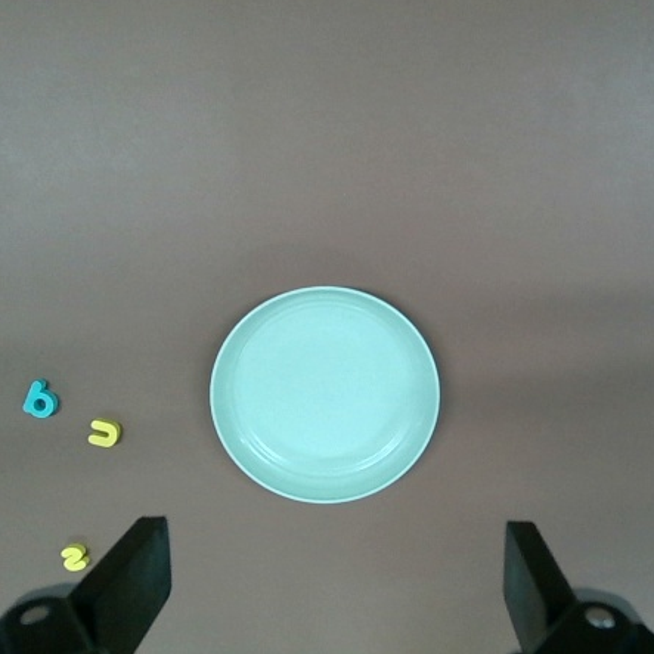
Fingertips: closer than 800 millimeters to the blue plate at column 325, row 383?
Yes

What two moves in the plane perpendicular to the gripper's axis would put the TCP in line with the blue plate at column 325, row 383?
Left 35 millimeters, down 33 millimeters

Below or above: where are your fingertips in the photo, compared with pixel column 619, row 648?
Above

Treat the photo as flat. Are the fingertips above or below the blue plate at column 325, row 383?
Below

